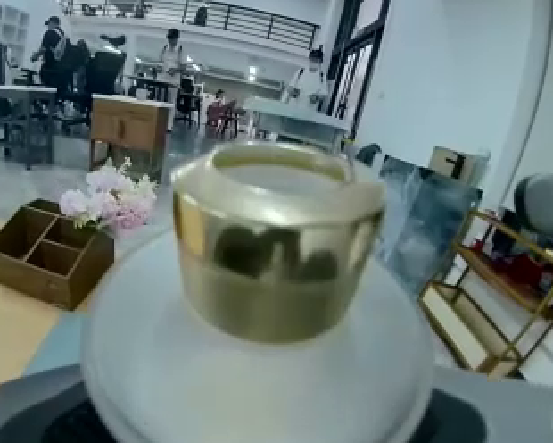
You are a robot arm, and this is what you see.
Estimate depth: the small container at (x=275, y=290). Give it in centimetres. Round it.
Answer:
5
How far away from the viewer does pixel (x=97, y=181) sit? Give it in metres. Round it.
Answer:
0.38
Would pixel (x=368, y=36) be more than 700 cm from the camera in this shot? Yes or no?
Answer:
No.
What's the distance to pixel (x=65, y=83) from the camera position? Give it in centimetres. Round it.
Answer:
229
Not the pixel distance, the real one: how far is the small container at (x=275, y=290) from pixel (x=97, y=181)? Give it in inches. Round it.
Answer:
17
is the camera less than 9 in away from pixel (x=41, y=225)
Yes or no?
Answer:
No.
